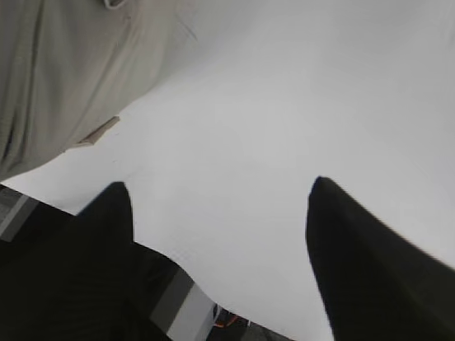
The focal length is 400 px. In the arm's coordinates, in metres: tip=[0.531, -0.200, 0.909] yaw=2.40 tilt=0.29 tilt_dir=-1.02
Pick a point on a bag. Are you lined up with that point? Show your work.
Bag: at (63, 24)
Spot straight below the gripper: (275, 100)
Error right in the picture ≈ -0.057 m
Error up in the picture ≈ 0.052 m
Picture right, in the arm's axes = (cos(yaw), sin(yaw)) = (cos(2.40), sin(2.40)) = (-0.737, 0.675)
Picture up, in the arm's axes = (-sin(yaw), cos(yaw)) = (-0.675, -0.737)
Move = error right * picture right + error up * picture up = -0.057 * (-0.737, 0.675) + 0.052 * (-0.675, -0.737) = (0.007, -0.077) m
Goal = tip + move = (0.531, -0.200) + (0.007, -0.077) = (0.538, -0.277) m
Length of the move = sqrt(0.007^2 + (-0.077)^2) = 0.077 m
Lined up (within 0.02 m)? 0.077 >= 0.02, so no
